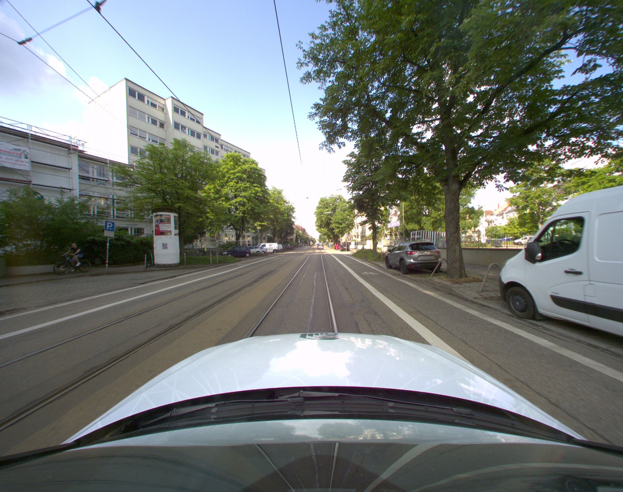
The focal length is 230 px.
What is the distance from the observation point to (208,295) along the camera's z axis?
294 inches

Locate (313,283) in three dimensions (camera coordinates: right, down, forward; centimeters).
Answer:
(-9, 153, 923)

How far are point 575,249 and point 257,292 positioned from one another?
7.51m

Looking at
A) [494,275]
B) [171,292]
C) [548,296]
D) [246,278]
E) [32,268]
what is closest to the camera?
[548,296]

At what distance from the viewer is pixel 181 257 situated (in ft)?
58.1

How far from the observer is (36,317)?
5.71 meters

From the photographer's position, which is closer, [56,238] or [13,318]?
[13,318]

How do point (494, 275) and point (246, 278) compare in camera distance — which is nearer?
point (494, 275)

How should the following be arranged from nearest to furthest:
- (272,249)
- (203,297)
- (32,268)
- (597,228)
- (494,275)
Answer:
(597,228) < (494,275) < (203,297) < (32,268) < (272,249)

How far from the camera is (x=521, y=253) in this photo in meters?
4.83

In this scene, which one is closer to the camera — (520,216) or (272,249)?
(520,216)

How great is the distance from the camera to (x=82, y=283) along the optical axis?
10.8 metres

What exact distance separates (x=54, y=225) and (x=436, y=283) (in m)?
21.7

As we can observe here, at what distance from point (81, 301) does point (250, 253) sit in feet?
81.0

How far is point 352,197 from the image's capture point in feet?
77.8

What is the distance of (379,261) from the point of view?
771 inches

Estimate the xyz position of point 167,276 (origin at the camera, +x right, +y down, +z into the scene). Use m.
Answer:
(-8.57, 1.81, 13.51)

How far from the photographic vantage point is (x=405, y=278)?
435 inches

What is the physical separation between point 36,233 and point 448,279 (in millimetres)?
20850

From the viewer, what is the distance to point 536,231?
14.7 feet

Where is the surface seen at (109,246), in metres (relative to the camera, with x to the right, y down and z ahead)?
(-16.67, 0.15, 18.81)

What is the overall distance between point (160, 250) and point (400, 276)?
22.3 m

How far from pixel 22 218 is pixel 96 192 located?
18.0 metres
